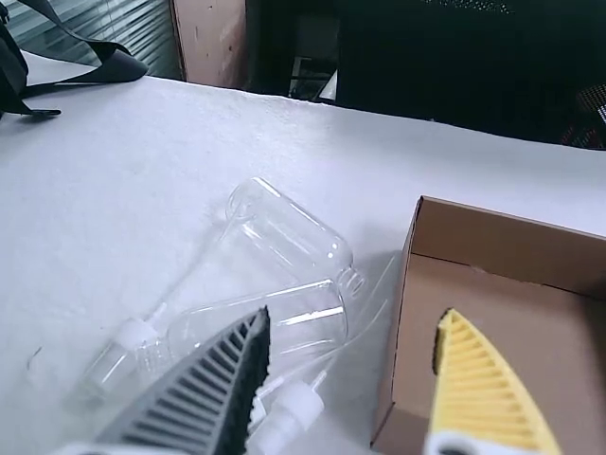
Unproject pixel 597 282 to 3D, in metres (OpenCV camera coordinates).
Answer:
(0.193, 0.036, 0.282)

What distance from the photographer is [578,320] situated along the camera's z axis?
279 mm

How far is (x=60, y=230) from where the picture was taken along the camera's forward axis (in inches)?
11.95

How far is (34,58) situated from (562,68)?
1.923ft

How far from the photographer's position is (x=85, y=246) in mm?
295

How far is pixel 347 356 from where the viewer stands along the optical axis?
9.90 inches

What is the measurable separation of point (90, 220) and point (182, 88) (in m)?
0.206

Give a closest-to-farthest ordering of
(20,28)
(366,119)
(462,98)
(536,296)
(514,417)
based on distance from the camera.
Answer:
(514,417) < (536,296) < (366,119) < (462,98) < (20,28)

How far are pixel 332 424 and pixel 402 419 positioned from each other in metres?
0.051

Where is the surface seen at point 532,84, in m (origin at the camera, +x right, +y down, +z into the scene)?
(0.265, -0.166, 0.496)

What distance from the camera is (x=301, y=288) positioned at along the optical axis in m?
0.284

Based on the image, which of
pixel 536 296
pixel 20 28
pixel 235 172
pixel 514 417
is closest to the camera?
pixel 514 417

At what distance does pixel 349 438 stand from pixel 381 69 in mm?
449

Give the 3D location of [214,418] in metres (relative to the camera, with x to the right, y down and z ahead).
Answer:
(-0.018, 0.038, 0.085)

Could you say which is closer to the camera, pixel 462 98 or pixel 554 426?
pixel 554 426

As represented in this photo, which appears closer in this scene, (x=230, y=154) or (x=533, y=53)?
(x=230, y=154)

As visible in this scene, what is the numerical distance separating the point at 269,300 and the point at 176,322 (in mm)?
58

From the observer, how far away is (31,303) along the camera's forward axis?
10.25 inches

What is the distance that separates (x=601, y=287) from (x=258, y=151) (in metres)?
0.284

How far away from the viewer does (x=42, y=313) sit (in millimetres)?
256

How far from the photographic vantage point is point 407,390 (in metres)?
0.238

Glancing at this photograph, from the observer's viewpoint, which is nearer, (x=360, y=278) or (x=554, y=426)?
(x=554, y=426)

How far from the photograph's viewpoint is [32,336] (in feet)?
0.805
